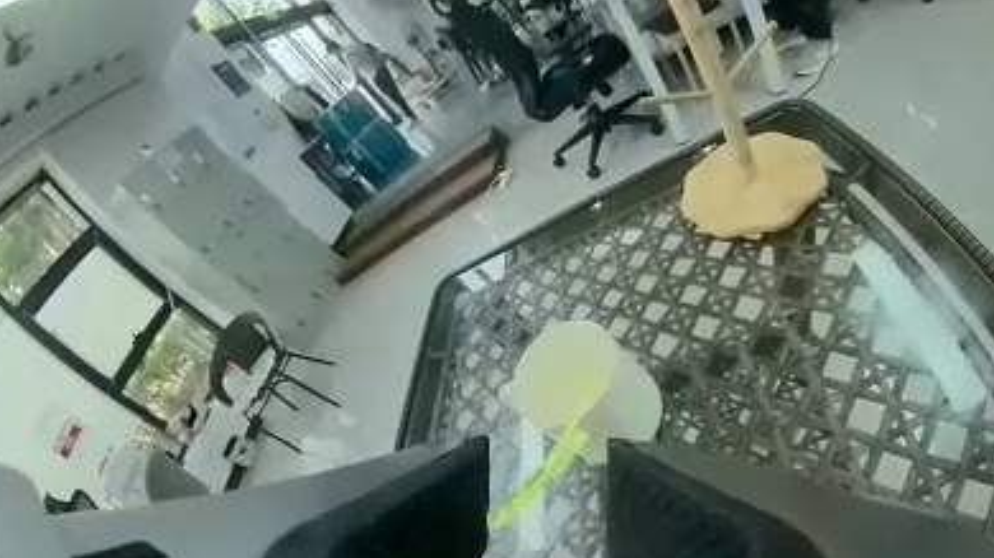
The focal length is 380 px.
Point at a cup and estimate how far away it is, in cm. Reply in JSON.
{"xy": [572, 368], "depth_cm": 25.1}
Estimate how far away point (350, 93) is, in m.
3.26
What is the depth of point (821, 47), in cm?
138.7
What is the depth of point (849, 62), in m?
1.35
